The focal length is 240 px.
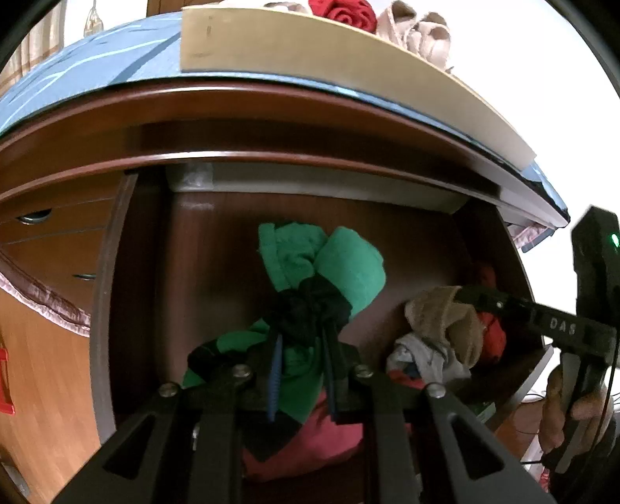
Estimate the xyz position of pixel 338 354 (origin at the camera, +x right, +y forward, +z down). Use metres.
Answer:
(0.011, 0.086, 0.040)

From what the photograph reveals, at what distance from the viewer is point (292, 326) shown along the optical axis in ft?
0.345

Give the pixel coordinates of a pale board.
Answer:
(309, 48)

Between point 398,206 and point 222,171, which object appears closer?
point 222,171

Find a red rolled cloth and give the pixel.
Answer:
(348, 12)

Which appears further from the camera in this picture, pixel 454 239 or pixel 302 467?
pixel 454 239

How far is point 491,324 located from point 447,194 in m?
0.181

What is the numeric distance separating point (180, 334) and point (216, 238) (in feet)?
0.297

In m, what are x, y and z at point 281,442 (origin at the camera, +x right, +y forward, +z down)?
(-0.013, 0.085, 0.088)

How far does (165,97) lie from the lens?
0.071 metres

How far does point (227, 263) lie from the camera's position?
0.647 ft

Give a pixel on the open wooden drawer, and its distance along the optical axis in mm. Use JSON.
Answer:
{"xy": [230, 240], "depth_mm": 208}

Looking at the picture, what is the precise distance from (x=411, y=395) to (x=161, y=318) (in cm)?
17.6

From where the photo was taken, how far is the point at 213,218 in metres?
0.213

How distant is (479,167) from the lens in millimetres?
146

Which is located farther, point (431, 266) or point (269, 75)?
point (431, 266)

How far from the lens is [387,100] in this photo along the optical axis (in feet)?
0.345

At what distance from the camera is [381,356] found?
0.196 meters

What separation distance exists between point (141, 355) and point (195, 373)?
0.051 m

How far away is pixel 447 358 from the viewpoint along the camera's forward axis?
169 millimetres
